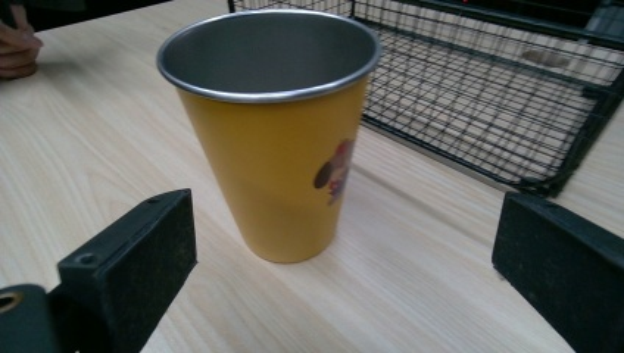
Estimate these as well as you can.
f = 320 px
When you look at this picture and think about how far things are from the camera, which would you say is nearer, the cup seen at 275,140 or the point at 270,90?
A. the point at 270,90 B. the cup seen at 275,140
B.
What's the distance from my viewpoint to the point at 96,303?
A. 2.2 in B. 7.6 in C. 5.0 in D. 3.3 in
A.
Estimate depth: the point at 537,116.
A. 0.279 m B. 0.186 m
A.
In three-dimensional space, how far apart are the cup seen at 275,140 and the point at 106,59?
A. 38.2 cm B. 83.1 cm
A.
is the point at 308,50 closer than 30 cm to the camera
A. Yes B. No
A.
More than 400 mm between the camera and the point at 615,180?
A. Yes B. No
B.
